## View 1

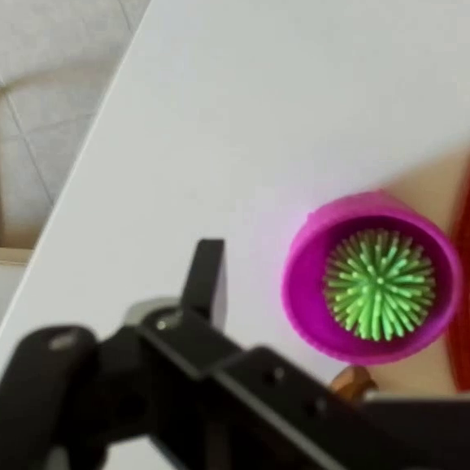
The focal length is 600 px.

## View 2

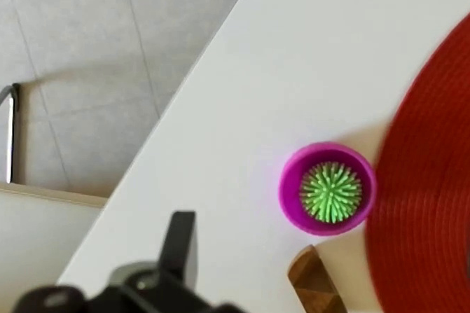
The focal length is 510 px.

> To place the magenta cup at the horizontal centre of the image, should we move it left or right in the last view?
Left
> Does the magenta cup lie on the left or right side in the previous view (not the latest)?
Right
